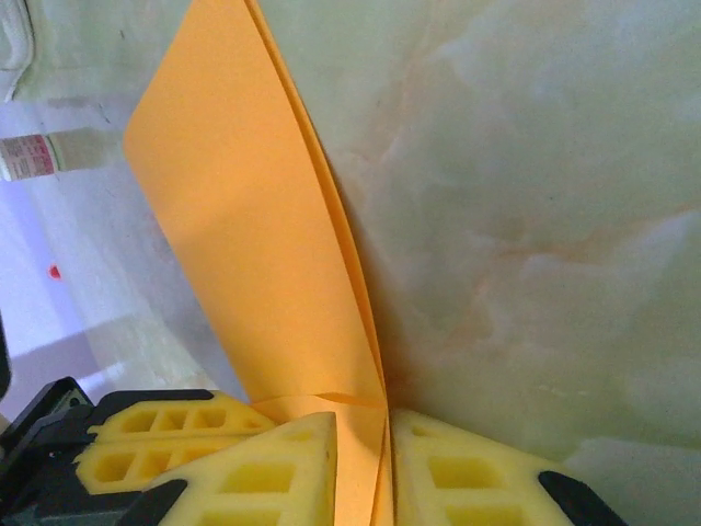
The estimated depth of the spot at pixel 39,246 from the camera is 25.4 in.
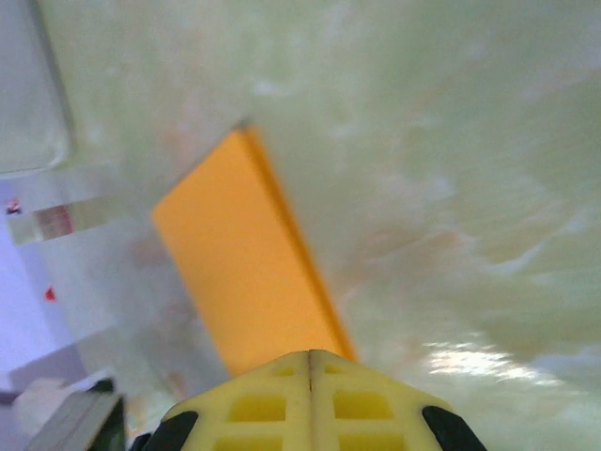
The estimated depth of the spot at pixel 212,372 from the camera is 8.7 in.
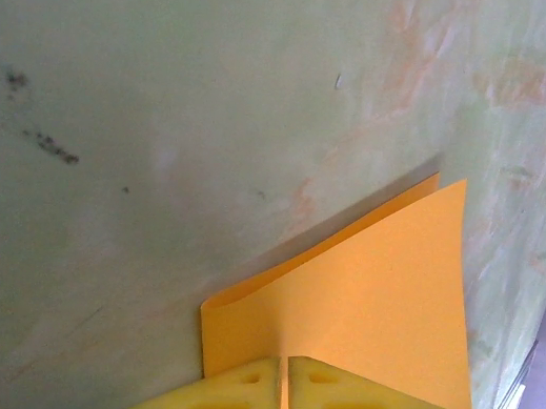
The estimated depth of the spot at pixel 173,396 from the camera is 2.7 in.
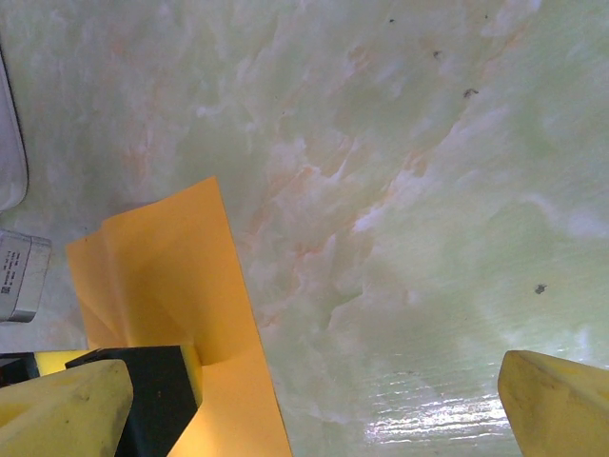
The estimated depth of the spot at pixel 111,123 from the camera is 9.7 in.
